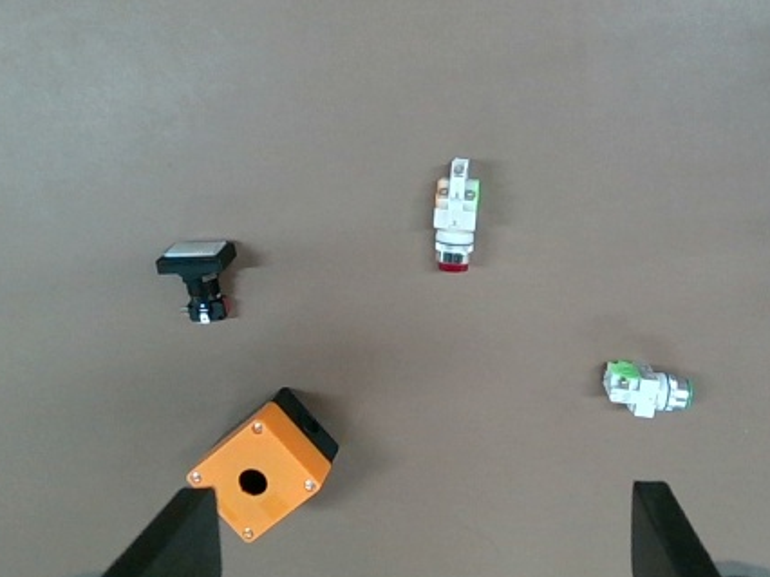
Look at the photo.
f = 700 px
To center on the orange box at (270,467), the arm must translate left.
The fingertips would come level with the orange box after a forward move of 0.343 metres.
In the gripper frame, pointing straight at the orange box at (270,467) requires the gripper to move down.
